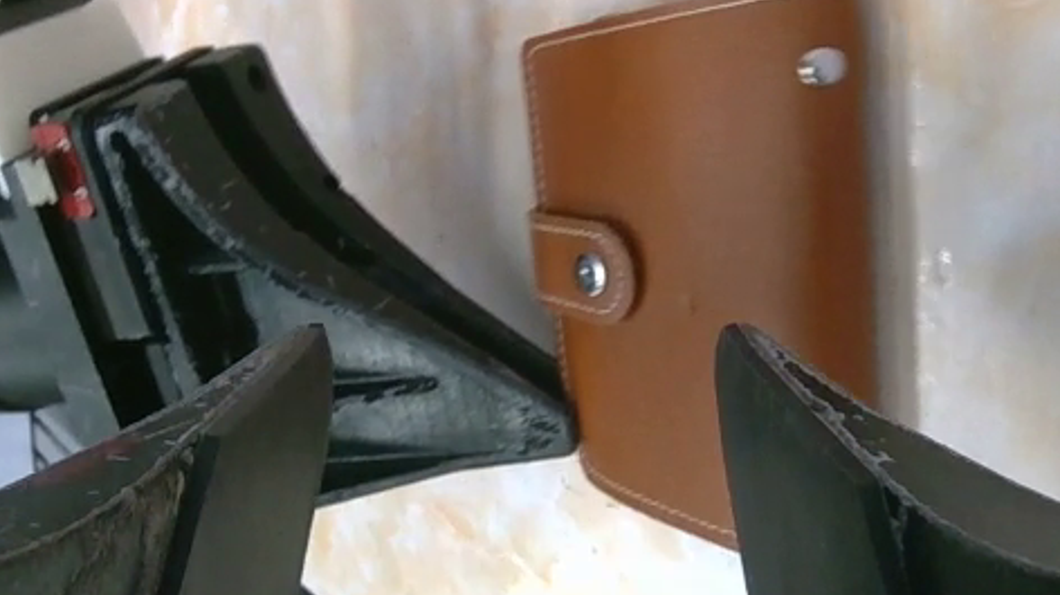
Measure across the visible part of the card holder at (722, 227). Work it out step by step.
Real size ≈ 10.6 cm
Edge pixels: (693, 1), (719, 543)
Apparent size = √((719 − 693)² + (543 − 1)²) = 543 px
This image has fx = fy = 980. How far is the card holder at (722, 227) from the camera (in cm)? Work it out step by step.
Depth = focal length × real size ÷ apparent size = 980 × 10.6 ÷ 543 = 19.1 cm
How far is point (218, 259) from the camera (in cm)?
20.2
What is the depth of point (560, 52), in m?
0.21
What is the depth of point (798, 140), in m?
0.17
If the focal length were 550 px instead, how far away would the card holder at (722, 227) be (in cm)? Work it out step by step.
Depth = focal length × real size ÷ apparent size = 550 × 10.6 ÷ 543 = 10.7 cm
